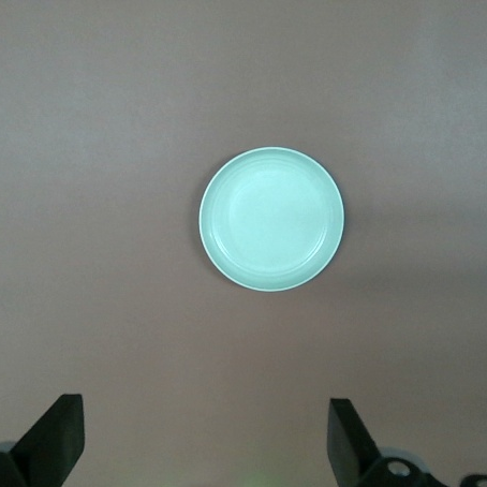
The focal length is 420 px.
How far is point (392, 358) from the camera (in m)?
0.646
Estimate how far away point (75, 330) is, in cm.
63.2
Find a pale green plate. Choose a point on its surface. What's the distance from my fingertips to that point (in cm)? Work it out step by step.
Where the fingertips would meet: pixel (206, 419), depth ≈ 16.4 cm
Pale green plate: pixel (270, 219), depth ≈ 59.2 cm
Forward = object depth - fingertip depth = 59.2 - 16.4 = 42.8 cm
Right of the fingertips ≈ 6.4 cm
Down from the fingertips ≈ -12.3 cm
Distance = sqrt(forward^2 + right^2 + down^2) = sqrt(42.8^2 + 6.4^2 + (-12.3)^2) = 45.0 cm
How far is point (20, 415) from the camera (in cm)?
66.3
